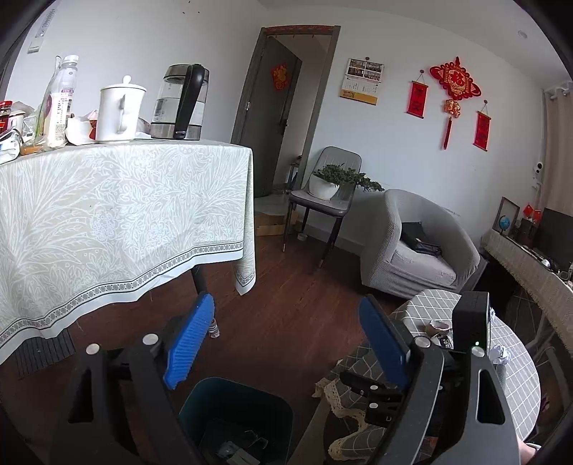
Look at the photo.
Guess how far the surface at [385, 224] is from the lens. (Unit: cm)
Approx. 110.7 centimetres
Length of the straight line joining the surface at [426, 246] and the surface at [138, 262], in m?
Approx. 1.461 metres
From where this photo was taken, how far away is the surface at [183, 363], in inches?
Approx. 3.1 inches
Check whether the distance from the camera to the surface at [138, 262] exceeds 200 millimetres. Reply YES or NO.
YES
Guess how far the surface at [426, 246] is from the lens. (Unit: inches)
Approx. 47.4 inches
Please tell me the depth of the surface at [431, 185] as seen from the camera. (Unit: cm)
Approx. 143.9 centimetres
